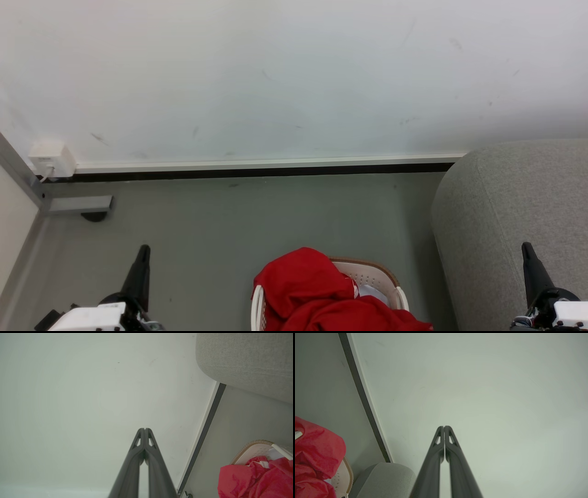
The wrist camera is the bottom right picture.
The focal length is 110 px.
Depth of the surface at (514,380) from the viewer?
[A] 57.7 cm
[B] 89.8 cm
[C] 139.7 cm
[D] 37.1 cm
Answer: A
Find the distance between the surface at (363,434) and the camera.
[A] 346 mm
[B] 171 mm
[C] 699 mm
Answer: C
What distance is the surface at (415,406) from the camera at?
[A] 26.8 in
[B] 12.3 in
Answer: A
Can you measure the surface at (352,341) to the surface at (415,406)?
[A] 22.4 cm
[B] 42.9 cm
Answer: B
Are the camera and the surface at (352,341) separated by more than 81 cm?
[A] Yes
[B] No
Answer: B
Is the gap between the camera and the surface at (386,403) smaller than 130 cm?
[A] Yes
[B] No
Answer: A
